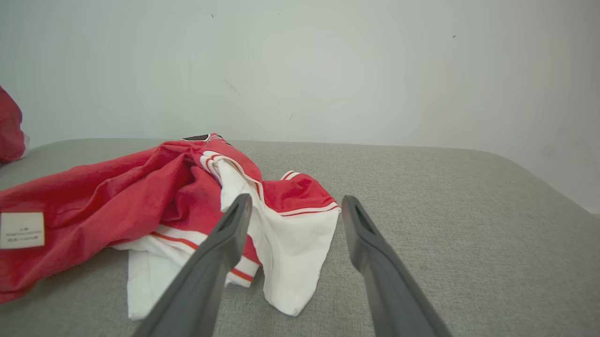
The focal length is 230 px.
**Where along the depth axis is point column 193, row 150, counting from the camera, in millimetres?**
198 mm

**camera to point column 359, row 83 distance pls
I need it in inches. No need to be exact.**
23 in

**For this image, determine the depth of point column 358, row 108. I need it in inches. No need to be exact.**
24 in

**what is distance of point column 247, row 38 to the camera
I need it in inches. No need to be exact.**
22 in

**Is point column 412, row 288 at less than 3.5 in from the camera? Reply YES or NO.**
YES

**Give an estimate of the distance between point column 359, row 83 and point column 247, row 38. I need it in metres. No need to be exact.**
0.30 m

